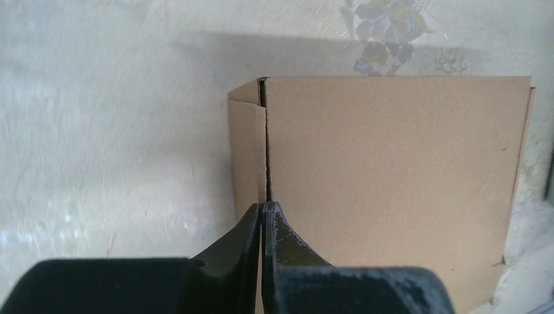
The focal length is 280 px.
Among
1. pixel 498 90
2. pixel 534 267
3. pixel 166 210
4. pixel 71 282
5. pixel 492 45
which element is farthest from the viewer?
pixel 534 267

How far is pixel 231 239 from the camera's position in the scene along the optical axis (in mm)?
94

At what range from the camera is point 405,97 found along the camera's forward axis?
0.19 m

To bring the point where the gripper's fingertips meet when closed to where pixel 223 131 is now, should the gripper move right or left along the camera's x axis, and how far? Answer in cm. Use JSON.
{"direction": "left", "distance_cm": 3.2}

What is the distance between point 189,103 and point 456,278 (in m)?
0.27

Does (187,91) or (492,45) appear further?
(492,45)

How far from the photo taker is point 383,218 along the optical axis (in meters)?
0.20

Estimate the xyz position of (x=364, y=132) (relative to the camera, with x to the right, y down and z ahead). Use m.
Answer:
(0.052, -0.017, 0.176)

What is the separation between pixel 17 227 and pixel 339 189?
18.5 cm

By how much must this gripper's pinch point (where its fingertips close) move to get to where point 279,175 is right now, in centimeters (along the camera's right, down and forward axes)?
(0.7, -1.5, 0.6)

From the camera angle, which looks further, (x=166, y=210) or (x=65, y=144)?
(x=166, y=210)

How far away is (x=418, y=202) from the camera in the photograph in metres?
0.21

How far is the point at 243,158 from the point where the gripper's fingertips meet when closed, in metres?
0.04

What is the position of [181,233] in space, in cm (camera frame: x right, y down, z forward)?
(-7.0, 5.1, 19.6)

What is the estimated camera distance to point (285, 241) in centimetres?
9.2

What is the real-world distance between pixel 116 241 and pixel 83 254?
0.02 m

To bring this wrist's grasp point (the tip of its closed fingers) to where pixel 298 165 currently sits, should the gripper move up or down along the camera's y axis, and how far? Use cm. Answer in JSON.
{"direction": "up", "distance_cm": 2.1}

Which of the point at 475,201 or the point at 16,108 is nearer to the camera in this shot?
the point at 16,108

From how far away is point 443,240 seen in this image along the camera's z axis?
0.23 metres

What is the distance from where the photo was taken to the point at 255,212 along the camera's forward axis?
0.12 meters

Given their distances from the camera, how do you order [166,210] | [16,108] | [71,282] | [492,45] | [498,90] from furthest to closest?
[492,45], [498,90], [166,210], [16,108], [71,282]

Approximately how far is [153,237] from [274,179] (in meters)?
0.10

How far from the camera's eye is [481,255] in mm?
264

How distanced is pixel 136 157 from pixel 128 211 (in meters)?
0.04

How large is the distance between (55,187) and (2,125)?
39 millimetres

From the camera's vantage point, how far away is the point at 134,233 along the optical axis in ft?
0.60

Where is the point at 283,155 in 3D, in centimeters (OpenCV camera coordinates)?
(0.1, -0.2, 15.3)
